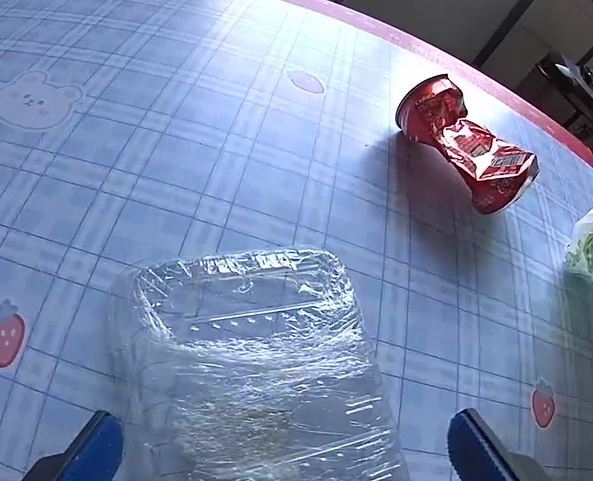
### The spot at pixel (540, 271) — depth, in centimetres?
27.0

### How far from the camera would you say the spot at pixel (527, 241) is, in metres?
0.282

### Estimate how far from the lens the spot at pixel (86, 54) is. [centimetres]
24.2

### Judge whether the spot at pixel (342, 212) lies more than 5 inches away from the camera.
yes

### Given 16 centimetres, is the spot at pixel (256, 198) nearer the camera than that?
no

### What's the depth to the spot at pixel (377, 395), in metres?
0.154

